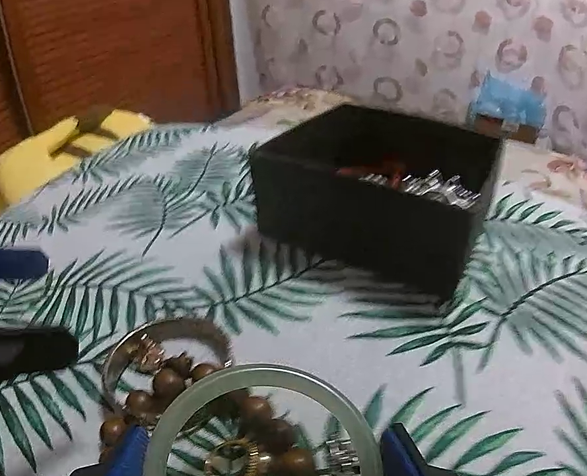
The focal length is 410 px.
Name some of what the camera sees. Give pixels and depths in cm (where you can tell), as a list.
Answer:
- gold ring (231, 464)
- yellow plush toy (49, 161): 60.6 cm
- black open box (373, 227): 20.4 cm
- silver bangle (168, 332)

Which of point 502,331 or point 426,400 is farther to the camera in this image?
point 502,331

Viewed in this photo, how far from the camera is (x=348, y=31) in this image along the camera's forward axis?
6.357 ft

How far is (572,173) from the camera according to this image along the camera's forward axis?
1.053 metres

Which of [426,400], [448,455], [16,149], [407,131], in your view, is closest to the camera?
[448,455]

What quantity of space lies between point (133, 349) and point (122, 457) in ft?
0.337

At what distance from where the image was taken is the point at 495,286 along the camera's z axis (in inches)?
8.30

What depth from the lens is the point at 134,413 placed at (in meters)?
0.143

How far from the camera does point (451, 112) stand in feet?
6.332

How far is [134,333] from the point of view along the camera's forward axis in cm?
18.1

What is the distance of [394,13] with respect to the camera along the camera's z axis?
178.6cm

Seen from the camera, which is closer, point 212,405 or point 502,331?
point 212,405

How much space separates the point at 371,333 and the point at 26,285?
0.225m

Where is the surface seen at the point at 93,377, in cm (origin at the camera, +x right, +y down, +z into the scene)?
(-9.6, 6.4, 17.0)

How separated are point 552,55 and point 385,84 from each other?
89.6 cm

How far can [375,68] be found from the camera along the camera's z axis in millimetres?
1989

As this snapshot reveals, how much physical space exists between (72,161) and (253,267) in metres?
0.579

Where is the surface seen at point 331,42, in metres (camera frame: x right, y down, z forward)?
(0.215, -1.066, 2.010)
